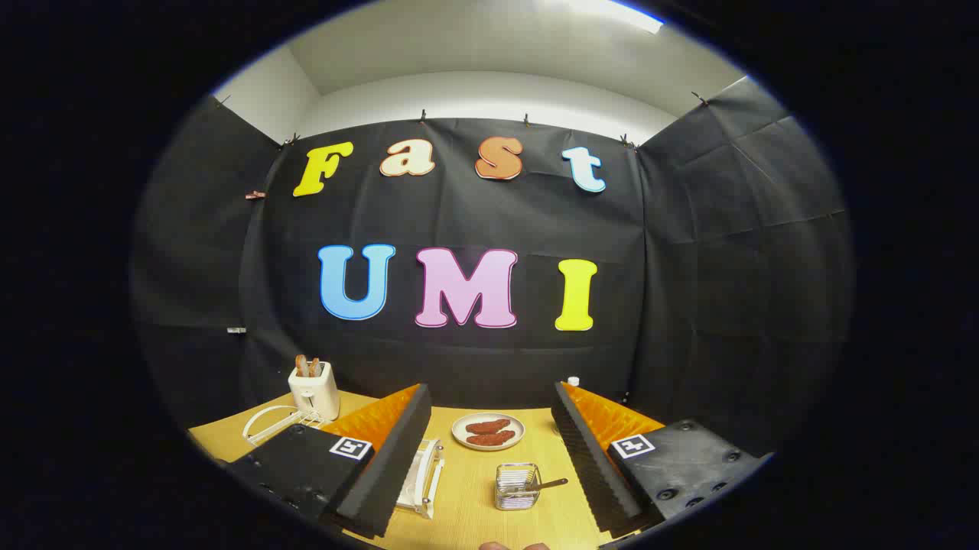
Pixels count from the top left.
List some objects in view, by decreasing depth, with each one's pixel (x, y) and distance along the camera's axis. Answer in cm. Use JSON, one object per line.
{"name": "colorful letter cutout", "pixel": [582, 163], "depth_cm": 91.2}
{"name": "colorful letter cutout", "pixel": [578, 273], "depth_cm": 88.0}
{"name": "colorful letter cutout", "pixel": [499, 160], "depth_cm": 87.0}
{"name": "colorful letter cutout", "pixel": [411, 156], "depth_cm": 82.9}
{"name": "colorful letter cutout", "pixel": [490, 279], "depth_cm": 82.2}
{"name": "colorful letter cutout", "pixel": [323, 162], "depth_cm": 78.0}
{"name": "colorful letter cutout", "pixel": [333, 259], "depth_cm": 76.6}
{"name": "white toaster", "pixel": [320, 394], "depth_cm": 48.1}

